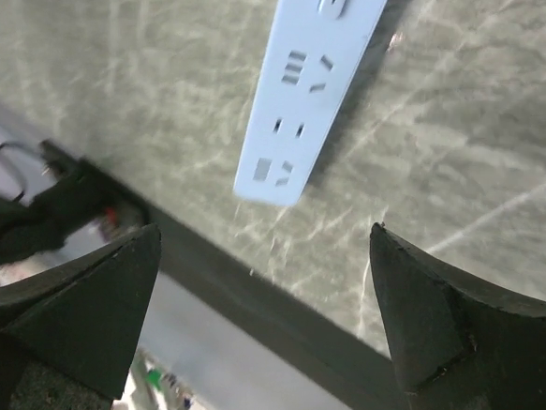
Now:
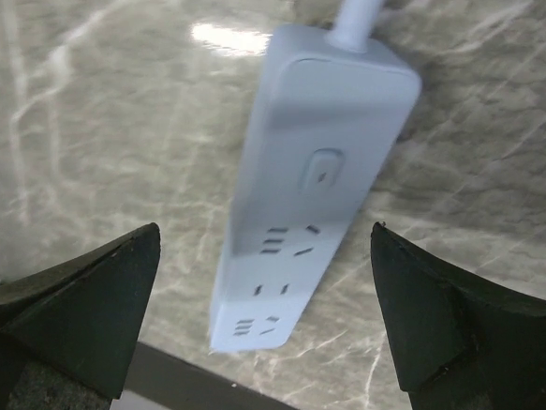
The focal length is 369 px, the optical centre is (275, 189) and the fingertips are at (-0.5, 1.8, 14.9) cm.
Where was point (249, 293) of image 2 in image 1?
[269, 127]
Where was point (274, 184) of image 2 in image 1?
[295, 2]
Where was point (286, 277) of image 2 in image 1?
[301, 115]
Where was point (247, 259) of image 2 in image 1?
[270, 84]
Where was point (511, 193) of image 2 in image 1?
[505, 51]
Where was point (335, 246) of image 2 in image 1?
[343, 88]
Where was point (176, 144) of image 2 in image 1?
[235, 7]
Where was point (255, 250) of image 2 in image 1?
[277, 76]
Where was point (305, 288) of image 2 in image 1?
[317, 135]
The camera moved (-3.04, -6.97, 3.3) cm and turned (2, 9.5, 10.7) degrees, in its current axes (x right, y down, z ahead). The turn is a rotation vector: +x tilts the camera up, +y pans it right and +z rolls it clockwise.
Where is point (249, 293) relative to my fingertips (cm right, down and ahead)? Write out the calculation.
Same point in image 1: (269, 127)
Lens distortion: small
With the camera's turn undone = (269, 127) rotated by (-2, -9.5, -10.7) degrees = (197, 147)
Disparity in y = 147 − 293 = -146 px
Pixels from centre = 147 − 189 = -42 px
Depth = (focal length × move down − pixels from centre × move ahead) ÷ disparity = (369 × (-6.97) − (-42) × 3.3) ÷ (-146) = (-2571.93 − (-138.6)) ÷ (-146) = -2433.33 ÷ (-146) = 16.7 cm
Right of the camera = (x − centre x) × depth ÷ focal length = (249 − 275) × 16.7 ÷ 369 = -1.2 cm
Down from the camera = (y − centre y) × depth ÷ focal length = (293 − 189) × 16.7 ÷ 369 = 4.7 cm
From the fingertips = (right, down, depth) − fingertips = (-1.2, 4.7, 16.7) − (-0.5, 1.8, 14.9) = (-0.7, 2.9, 1.8) cm
If I closed now, would that point be between the fingertips? no
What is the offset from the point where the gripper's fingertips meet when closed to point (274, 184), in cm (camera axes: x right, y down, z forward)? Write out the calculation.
Same point in image 1: (295, 2)
Lens distortion: small
With the camera's turn undone = (295, 2) rotated by (-2, -9.5, -10.7) degrees = (200, 21)
Disparity in y = 21 − 184 = -163 px
Pixels from centre = 21 − 189 = -168 px
Depth = (focal length × move down − pixels from centre × move ahead) ÷ disparity = (369 × (-6.97) − (-168) × 3.3) ÷ (-163) = (-2571.93 − (-554.4)) ÷ (-163) = -2017.53 ÷ (-163) = 12.4 cm
Right of the camera = (x − centre x) × depth ÷ focal length = (274 − 275) × 12.4 ÷ 369 = 0.0 cm
Down from the camera = (y − centre y) × depth ÷ focal length = (184 − 189) × 12.4 ÷ 369 = -0.2 cm
From the fingertips = (right, down, depth) − fingertips = (0.0, -0.2, 12.4) − (-0.5, 1.8, 14.9) = (0.5, -2.0, -2.5) cm
If I closed now, would that point be between the fingertips? no
